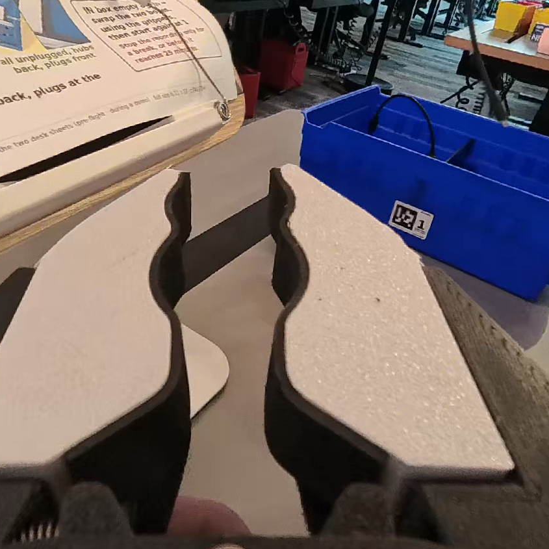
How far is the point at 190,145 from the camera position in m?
0.270

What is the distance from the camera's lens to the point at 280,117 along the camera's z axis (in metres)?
0.833

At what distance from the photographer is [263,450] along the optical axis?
328 mm

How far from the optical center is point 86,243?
96 mm
